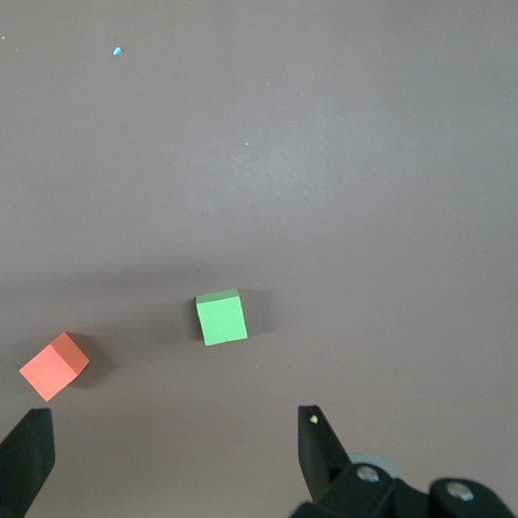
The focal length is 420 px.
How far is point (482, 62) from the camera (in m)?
0.570
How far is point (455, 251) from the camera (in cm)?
60.4
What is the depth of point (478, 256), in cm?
60.4
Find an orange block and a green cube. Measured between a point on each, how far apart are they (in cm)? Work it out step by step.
Orange block: at (58, 364), depth ≈ 57.5 cm
Green cube: at (219, 310), depth ≈ 56.3 cm
Gap across the image ≈ 23.4 cm
Depth gap = 57.5 - 56.3 = 1.2 cm
Straight-line distance = sqrt(gap across the image^2 + depth gap^2) = sqrt(23.4^2 + 1.2^2) = 23.4 cm
